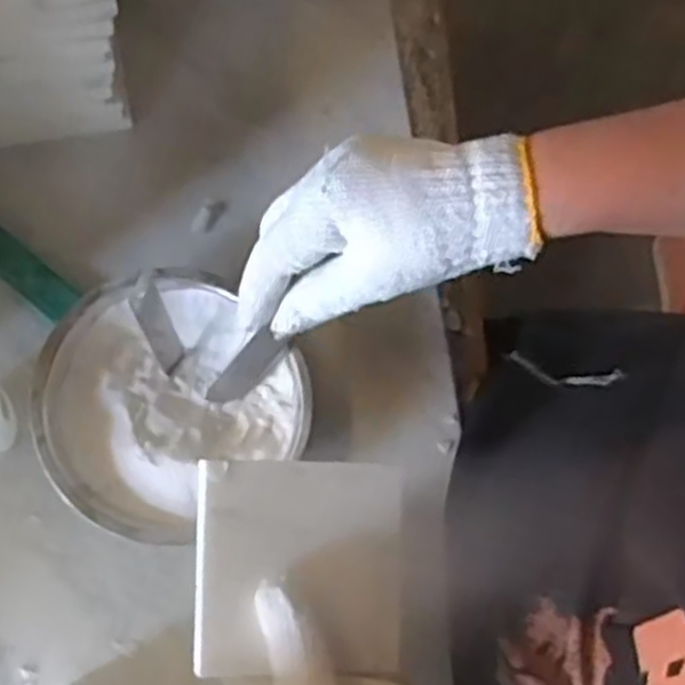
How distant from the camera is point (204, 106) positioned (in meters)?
0.547

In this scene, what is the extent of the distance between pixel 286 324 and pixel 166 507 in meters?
0.117

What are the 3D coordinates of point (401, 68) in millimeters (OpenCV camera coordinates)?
(33, -176, 583)

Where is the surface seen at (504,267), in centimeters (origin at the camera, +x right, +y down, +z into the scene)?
(7.1, -3.3, 41.9)

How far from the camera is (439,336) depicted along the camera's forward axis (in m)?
0.526

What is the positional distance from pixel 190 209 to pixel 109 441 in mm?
160

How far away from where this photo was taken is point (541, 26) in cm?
173.7

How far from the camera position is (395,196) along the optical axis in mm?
392

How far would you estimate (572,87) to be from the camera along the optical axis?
173.4 centimetres

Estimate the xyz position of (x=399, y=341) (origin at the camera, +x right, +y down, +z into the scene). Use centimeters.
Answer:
(3.0, 0.1, 51.9)

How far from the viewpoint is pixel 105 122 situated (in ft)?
1.723

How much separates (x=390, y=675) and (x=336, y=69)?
37.3 cm

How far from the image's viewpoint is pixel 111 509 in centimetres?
44.0

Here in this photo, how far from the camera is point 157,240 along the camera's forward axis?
1.696ft

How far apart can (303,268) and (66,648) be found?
0.244 m

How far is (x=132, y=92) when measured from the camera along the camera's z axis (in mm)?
531

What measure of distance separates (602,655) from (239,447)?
202 millimetres
